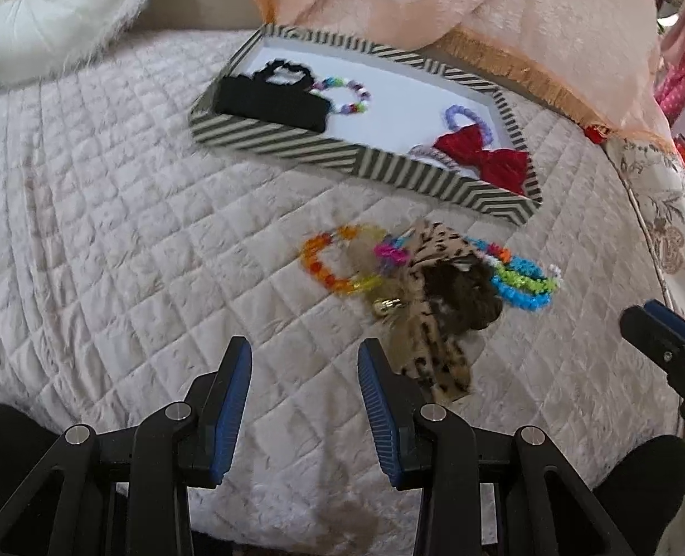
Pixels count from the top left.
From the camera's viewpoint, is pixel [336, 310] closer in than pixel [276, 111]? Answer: yes
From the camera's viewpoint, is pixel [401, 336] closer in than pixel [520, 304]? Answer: yes
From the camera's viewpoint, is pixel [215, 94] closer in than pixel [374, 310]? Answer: no
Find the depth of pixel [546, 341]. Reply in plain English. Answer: Approximately 24.7 cm.
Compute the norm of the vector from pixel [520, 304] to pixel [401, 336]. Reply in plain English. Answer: It's about 12.1 cm.
